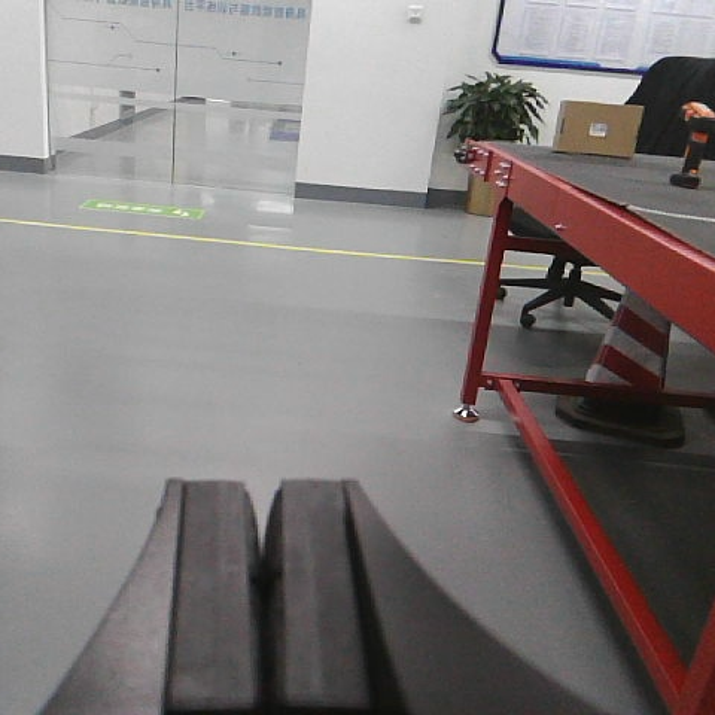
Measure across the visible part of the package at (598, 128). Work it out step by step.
Actual span ≈ 24.0 cm
Opposite edges: (556, 125), (636, 131)
Span in pixels = √((636 − 556)² + (131 − 125)²) = 80 px
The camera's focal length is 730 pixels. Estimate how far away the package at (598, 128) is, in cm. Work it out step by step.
Depth = focal length × actual span ÷ span in pixels = 730 × 24.0 ÷ 80 = 219.0 cm
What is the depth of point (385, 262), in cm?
375.8
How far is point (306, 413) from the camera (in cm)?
216.6
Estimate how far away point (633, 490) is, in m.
1.88
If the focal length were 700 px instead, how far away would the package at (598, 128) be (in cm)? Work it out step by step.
Depth = focal length × actual span ÷ span in pixels = 700 × 24.0 ÷ 80 = 210.0 cm
